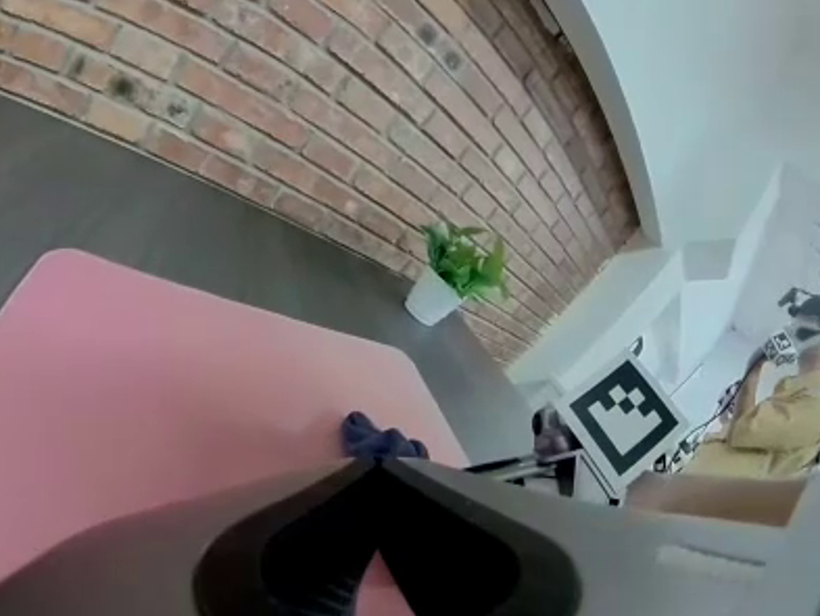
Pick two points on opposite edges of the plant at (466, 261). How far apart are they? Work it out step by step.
True span ~ 14.8 cm
Opposite edges: (430, 263), (505, 259)
Span in the image = sqrt((505 - 430)**2 + (263 - 259)**2) = 75 px
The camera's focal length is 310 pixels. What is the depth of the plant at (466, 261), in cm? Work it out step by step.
Distance from the camera = focal length * true span / span in the image = 310 * 14.8 / 75 = 61.2 cm
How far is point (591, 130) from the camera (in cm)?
70.6
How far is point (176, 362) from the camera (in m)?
0.213
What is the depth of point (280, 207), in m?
0.583
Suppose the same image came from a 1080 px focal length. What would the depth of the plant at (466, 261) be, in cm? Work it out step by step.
Distance from the camera = focal length * true span / span in the image = 1080 * 14.8 / 75 = 213.1 cm
